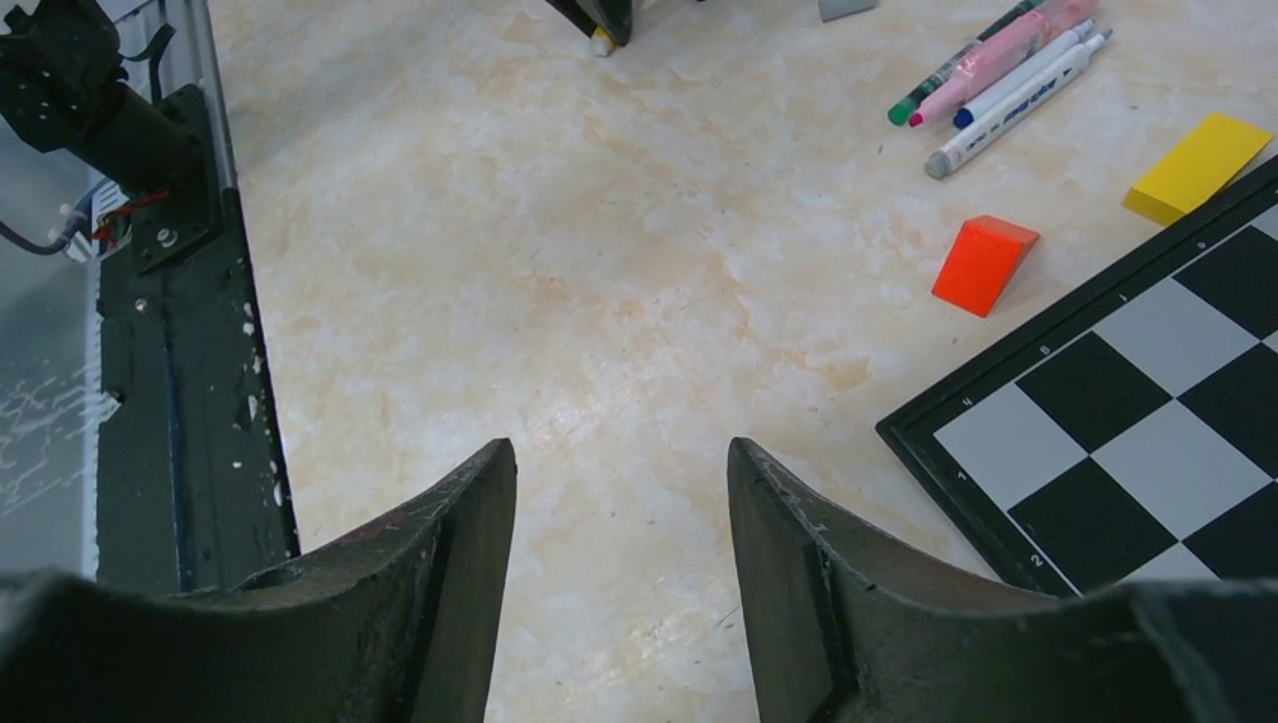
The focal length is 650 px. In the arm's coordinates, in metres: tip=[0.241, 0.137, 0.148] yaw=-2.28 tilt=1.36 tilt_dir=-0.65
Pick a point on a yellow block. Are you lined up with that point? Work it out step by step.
Yellow block: pixel (1218, 149)
Going straight down, the gripper lands at: (719, 567)
Offset right in the image ≈ 0.221 m
Offset up in the image ≈ 0.151 m
Image right, in the arm's axes = (cos(yaw), sin(yaw)) = (cos(-2.28), sin(-2.28)) = (-0.651, -0.759)
Image up, in the arm's axes = (-sin(yaw), cos(yaw)) = (0.759, -0.651)
Move = offset right × image right + offset up × image up = 0.221 × (-0.651, -0.759) + 0.151 × (0.759, -0.651) = (-0.029, -0.266) m
Target = tip + move = (0.241, 0.137) + (-0.029, -0.266) = (0.212, -0.129) m
Length of the move = √((-0.029)² + (-0.266)²) = 0.268 m
Lined up (within 0.02 m)? 0.268 ≥ 0.02, so no
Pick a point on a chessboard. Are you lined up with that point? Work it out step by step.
Chessboard: pixel (1088, 445)
Going straight down, the gripper lands at: (719, 567)
Offset right in the image ≈ 0.137 m
Offset up in the image ≈ 0.029 m
Image right, in the arm's axes = (cos(yaw), sin(yaw)) = (cos(-2.28), sin(-2.28)) = (-0.651, -0.759)
Image up, in the arm's axes = (-sin(yaw), cos(yaw)) = (0.759, -0.651)
Move = offset right × image right + offset up × image up = 0.137 × (-0.651, -0.759) + 0.029 × (0.759, -0.651) = (-0.067, -0.123) m
Target = tip + move = (0.241, 0.137) + (-0.067, -0.123) = (0.174, 0.014) m
Length of the move = √((-0.067)² + (-0.123)²) = 0.140 m
Lined up (within 0.02 m)? 0.140 ≥ 0.02, so no
